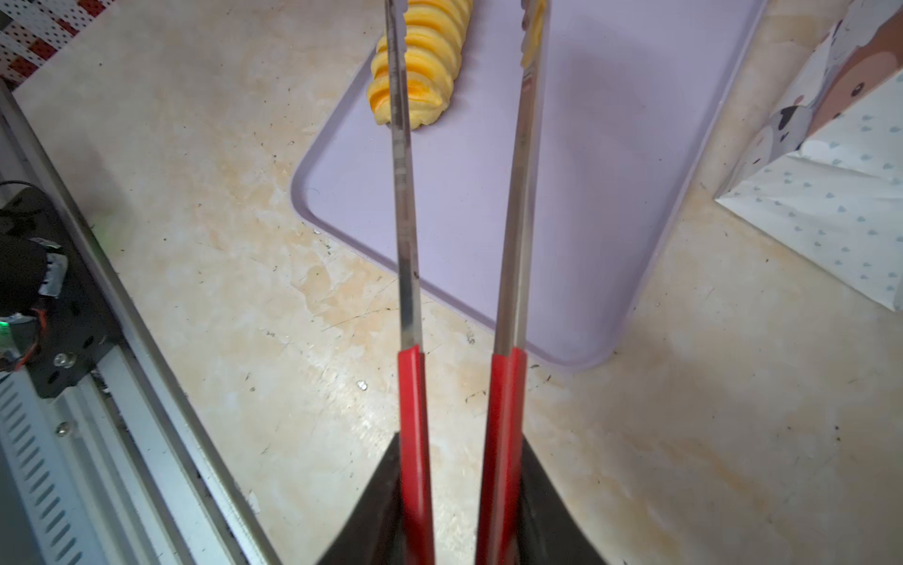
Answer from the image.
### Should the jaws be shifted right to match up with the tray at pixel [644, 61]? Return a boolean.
True

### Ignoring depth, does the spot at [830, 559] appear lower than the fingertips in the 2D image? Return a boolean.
True

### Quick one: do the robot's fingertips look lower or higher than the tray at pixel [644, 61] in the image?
Lower

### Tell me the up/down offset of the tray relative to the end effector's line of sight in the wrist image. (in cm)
11.6 centimetres up

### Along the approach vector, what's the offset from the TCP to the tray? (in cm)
22.3 centimetres

